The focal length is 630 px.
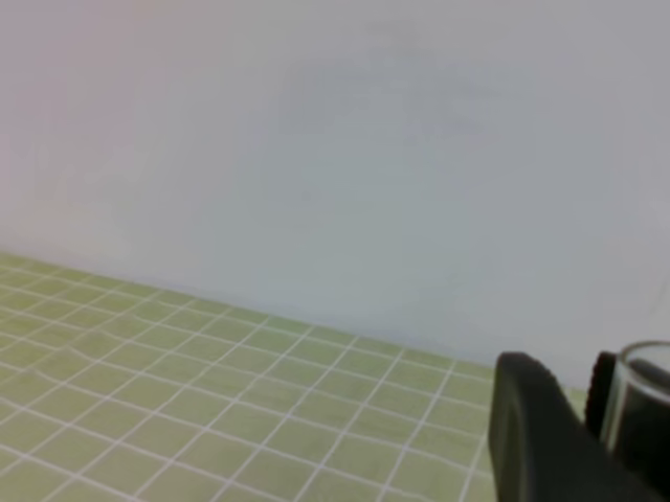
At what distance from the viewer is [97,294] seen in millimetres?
680

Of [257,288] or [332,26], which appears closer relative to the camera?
[332,26]

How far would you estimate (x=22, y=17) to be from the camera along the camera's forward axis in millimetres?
638

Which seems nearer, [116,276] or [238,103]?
[238,103]

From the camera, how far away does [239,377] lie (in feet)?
1.75

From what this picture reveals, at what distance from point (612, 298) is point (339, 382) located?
224 millimetres

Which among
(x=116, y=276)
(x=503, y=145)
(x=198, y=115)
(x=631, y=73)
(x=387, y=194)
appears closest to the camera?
(x=631, y=73)

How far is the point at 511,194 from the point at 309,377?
0.22 metres

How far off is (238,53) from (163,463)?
0.34 meters

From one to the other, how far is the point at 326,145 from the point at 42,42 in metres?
0.32

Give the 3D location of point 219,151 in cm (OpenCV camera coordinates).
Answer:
(-9.9, -11.1, 60.0)

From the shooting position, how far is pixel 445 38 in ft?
1.56

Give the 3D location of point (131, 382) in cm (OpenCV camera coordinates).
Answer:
(-15.8, 9.3, 52.4)

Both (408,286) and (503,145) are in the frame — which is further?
(408,286)

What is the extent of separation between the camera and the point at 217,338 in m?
0.59

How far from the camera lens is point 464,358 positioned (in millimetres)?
567

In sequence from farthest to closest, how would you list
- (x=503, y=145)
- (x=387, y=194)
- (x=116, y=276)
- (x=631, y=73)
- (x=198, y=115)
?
1. (x=116, y=276)
2. (x=198, y=115)
3. (x=387, y=194)
4. (x=503, y=145)
5. (x=631, y=73)

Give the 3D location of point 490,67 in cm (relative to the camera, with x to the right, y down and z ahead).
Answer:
(12.2, -14.8, 47.0)

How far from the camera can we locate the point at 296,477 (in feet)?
1.38

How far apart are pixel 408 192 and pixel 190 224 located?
237mm

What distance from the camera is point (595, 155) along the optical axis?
46.3 centimetres

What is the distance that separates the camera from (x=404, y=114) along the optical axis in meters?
0.51
